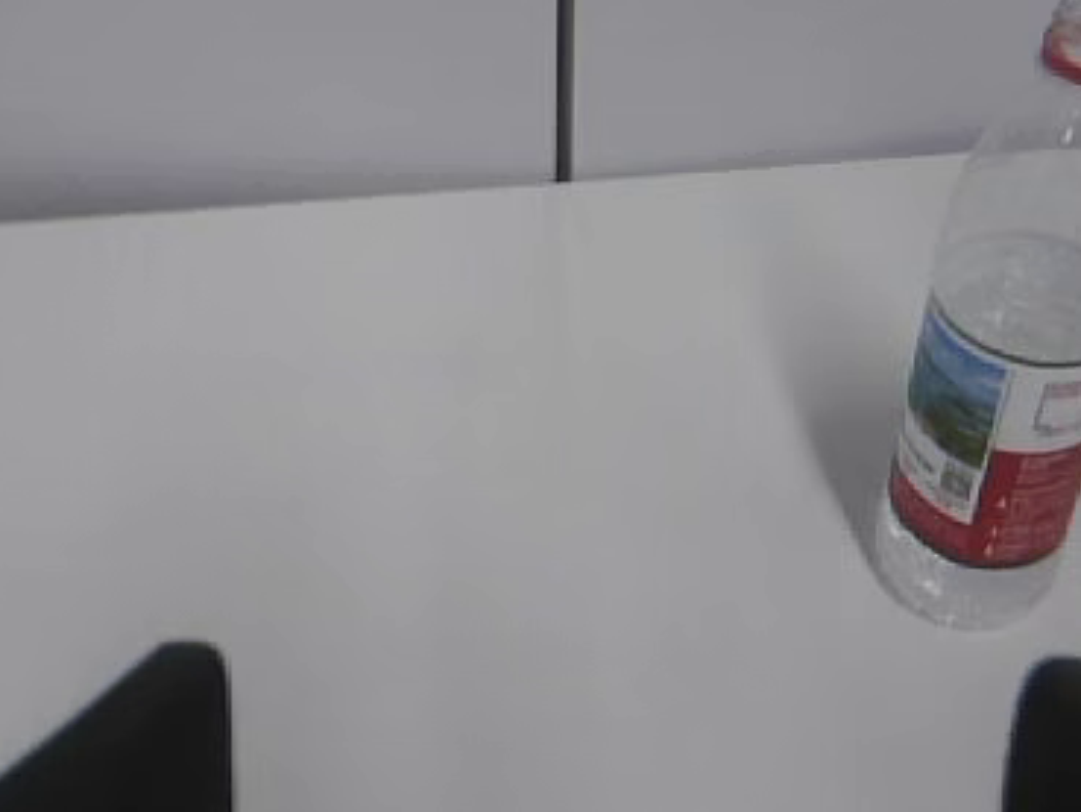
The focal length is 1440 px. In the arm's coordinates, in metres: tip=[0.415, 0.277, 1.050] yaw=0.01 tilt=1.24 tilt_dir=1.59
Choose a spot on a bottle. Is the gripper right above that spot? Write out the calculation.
Bottle: pixel (1047, 244)
Where the gripper would land: below the image
Offset right in the image ≈ 0.115 m
Offset up in the image ≈ 0.254 m
Image right, in the arm's axes = (cos(yaw), sin(yaw)) = (cos(0.01), sin(0.01)) = (1.000, 0.010)
Image up, in the arm's axes = (-sin(yaw), cos(yaw)) = (-0.010, 1.000)
Move = offset right * image right + offset up * image up = 0.115 * (1.000, 0.010) + 0.254 * (-0.010, 1.000) = (0.112, 0.255) m
Target = tip + move = (0.415, 0.277) + (0.112, 0.255) = (0.527, 0.532) m
Length of the move = sqrt(0.112^2 + 0.255^2) = 0.279 m
Lined up (within 0.02 m)? 0.279 >= 0.02, so no
